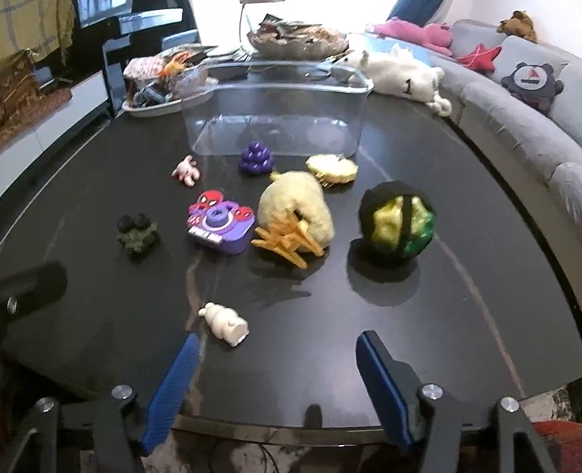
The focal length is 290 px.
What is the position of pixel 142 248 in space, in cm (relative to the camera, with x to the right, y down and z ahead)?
(-12.6, 0.9, 22.0)

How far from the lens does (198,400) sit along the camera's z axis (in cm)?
14.8

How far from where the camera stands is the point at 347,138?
1.101 ft

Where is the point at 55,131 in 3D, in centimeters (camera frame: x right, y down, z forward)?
(-118.3, -57.1, 101.6)

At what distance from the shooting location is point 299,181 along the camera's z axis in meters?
0.224

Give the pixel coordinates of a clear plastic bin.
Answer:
(276, 112)

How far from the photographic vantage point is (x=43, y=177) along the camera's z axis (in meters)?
1.060

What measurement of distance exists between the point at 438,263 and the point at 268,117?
240 millimetres

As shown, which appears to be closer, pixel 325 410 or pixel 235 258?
pixel 325 410

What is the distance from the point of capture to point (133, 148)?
0.379 metres

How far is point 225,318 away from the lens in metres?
0.171

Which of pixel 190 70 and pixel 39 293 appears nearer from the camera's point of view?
pixel 39 293

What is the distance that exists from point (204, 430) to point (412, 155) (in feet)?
1.342

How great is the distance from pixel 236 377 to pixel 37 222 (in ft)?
1.082

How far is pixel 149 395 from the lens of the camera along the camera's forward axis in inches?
2.56

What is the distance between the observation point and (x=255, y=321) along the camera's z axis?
191 mm

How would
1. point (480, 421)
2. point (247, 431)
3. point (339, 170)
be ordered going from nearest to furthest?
1. point (480, 421)
2. point (247, 431)
3. point (339, 170)

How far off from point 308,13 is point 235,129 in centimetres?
273.4
